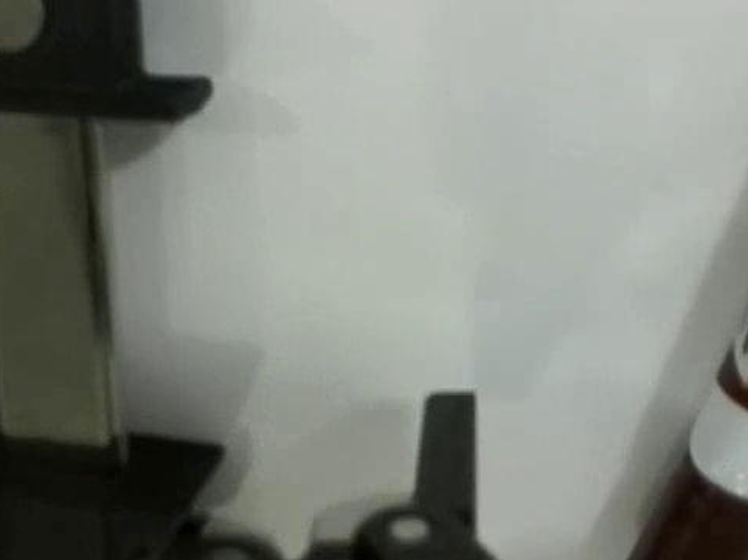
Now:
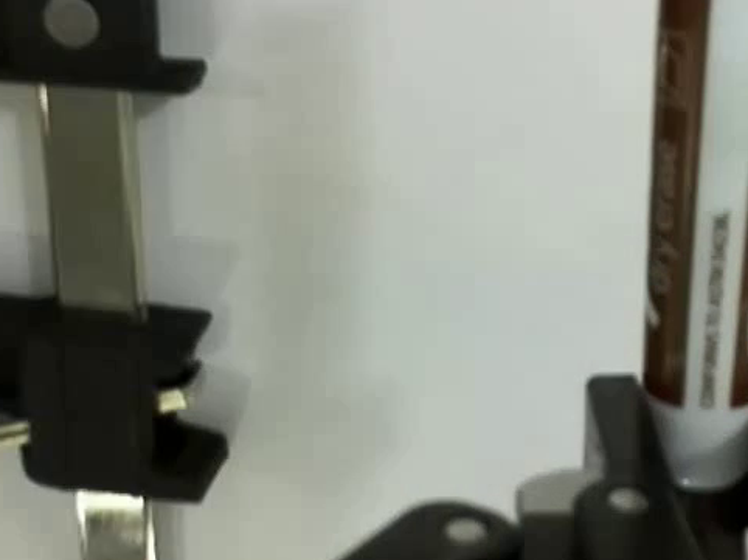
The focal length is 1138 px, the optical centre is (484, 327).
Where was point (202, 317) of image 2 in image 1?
[208, 453]
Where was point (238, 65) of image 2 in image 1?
[260, 84]
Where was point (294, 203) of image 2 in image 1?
[340, 285]
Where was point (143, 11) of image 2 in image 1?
[114, 0]
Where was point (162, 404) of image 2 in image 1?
out of view
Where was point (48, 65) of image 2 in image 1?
out of view
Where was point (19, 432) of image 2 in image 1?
out of view
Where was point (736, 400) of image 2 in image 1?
moved
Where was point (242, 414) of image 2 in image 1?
out of view
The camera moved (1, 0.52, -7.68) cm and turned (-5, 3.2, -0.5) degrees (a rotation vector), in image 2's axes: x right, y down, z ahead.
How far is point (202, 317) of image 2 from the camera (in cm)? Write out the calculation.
Match in image 1: (208, 453)
Lens distortion: small
Corrected for the turn = (208, 453) rotated by (5, -3.2, 0.5) degrees = (141, 352)
Shift in x = 141 - 202 = -61 px
Pixels from centre = 141 - 484 = -343 px
Depth = (focal length * move right - pixels from centre * move ahead) / shift = (1138 * 1 - (-343) * (-7.68)) / (-61) = (1138 - 2634.24) / (-61) = -1496.24 / (-61) = 24.5 cm
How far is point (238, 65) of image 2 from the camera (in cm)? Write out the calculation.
Match in image 1: (260, 84)
Lens distortion: small
Corrected for the turn = (260, 84) rotated by (5, -3.2, 0.5) degrees = (190, -28)
Shift in y = -28 - 65 = -93 px
Pixels from centre = -28 - 327 = -355 px
Depth = (focal length * move down - pixels from centre * move ahead) / shift = (1138 * 0.52 - (-355) * (-7.68)) / (-93) = (591.76 - 2726.4) / (-93) = -2134.64 / (-93) = 23.0 cm
